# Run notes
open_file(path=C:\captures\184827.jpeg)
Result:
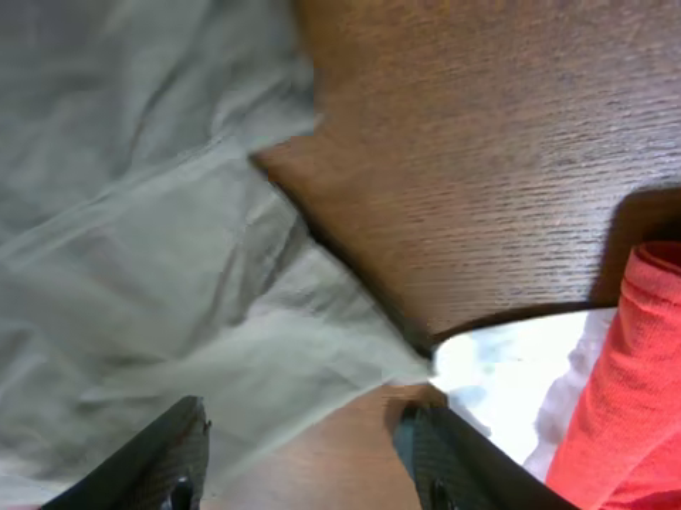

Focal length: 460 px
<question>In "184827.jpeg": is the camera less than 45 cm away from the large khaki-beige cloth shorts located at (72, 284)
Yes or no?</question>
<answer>Yes.</answer>
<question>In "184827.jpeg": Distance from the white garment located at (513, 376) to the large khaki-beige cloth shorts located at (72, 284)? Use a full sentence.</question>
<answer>The white garment located at (513, 376) lies at a distance from the large khaki-beige cloth shorts located at (72, 284) of about 20.2 cm.</answer>
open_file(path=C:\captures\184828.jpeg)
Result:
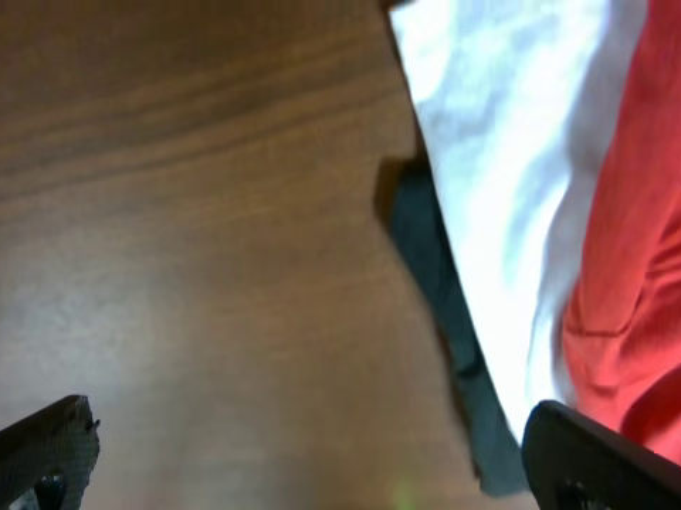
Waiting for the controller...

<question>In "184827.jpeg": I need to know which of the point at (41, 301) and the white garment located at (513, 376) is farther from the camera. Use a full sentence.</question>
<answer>Depth comparison of the point at (41, 301) and the white garment located at (513, 376): the farther is the point at (41, 301).</answer>
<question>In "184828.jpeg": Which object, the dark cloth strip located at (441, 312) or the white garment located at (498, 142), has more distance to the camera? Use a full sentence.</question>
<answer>Checking the dark cloth strip located at (441, 312) against the white garment located at (498, 142), the farther from the camera turns out to be the dark cloth strip.</answer>
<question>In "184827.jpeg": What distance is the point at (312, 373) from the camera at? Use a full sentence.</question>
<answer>In camera coordinates, the point at (312, 373) has a depth of 21.7 cm.</answer>
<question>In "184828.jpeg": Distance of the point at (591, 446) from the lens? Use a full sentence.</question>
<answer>Judging by eye, the point at (591, 446) is 7.7 cm from the camera.</answer>
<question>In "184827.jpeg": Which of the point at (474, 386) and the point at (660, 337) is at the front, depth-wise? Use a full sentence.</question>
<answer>Comparing how far the point at (474, 386) and the point at (660, 337) are from the camera, the nearer is the point at (660, 337).</answer>
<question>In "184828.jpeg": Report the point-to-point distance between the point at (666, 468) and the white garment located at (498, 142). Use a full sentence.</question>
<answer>The distance separating the point at (666, 468) and the white garment located at (498, 142) is roughly 11.4 cm.</answer>
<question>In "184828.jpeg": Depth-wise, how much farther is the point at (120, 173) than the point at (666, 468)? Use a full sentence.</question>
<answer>The camera's distance to the point at (120, 173) is greater than its distance to the point at (666, 468) by 10.2 cm.</answer>
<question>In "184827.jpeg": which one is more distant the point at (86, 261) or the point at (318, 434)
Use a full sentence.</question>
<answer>In terms of distance to the camera, between the point at (86, 261) and the point at (318, 434) the larger belongs to the point at (318, 434).</answer>
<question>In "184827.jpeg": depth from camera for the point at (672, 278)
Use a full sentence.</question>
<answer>The estimated depth of the point at (672, 278) from the camera is 13.1 cm.</answer>
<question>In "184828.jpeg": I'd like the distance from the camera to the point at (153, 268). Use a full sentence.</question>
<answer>Relative to the camera, the point at (153, 268) sits at a depth of 19.4 cm.</answer>
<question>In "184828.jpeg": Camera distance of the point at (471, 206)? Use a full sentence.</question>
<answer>Relative to the camera, the point at (471, 206) sits at a depth of 16.9 cm.</answer>
